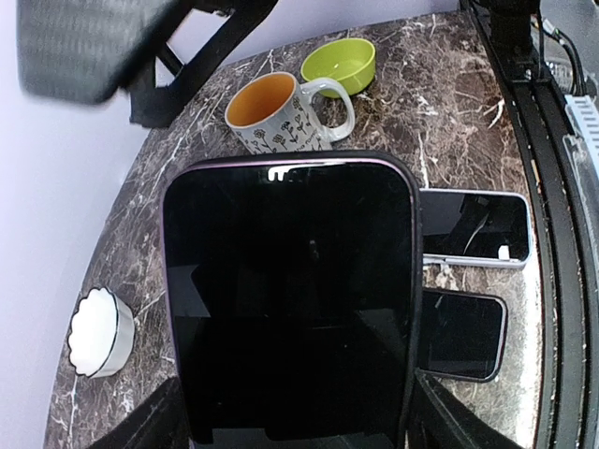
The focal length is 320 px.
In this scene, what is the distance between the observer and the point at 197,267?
88 millimetres

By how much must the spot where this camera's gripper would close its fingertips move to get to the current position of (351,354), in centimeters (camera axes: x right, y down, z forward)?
(1.5, -1.8, -0.7)

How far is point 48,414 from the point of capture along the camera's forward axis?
433mm

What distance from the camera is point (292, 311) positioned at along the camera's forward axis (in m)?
0.09

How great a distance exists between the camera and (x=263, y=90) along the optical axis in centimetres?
34.6

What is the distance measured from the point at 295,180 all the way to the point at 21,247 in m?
0.61

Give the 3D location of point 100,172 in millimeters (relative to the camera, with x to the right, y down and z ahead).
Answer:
(-411, -114, 603)

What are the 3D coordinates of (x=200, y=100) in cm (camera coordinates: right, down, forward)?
(-19.7, -27.1, 64.3)

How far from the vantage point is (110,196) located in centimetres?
62.6

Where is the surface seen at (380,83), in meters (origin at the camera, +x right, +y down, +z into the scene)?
(0.130, -0.208, 0.428)

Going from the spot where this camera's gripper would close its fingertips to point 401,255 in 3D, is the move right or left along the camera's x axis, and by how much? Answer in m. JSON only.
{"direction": "right", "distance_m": 0.028}

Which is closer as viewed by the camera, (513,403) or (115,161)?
(513,403)

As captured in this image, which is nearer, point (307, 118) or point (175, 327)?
point (175, 327)

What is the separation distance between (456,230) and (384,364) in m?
0.23

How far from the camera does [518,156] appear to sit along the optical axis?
284 mm

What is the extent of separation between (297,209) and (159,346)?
0.37 meters

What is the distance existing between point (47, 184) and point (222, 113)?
0.37 metres

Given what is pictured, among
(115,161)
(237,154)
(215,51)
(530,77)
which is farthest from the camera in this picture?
(115,161)

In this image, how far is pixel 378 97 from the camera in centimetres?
41.4

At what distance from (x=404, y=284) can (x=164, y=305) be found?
0.39 metres

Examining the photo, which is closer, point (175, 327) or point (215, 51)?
point (175, 327)

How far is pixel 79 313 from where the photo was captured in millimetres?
421

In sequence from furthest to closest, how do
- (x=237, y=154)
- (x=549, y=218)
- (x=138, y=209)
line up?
(x=138, y=209)
(x=237, y=154)
(x=549, y=218)

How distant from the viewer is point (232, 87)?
1.990 feet

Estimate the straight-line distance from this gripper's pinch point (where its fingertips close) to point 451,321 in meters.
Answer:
0.20

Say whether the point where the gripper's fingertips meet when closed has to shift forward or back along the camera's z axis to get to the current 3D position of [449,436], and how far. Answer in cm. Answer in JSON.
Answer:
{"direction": "back", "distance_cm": 3.1}

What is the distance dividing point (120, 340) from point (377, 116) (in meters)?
0.45
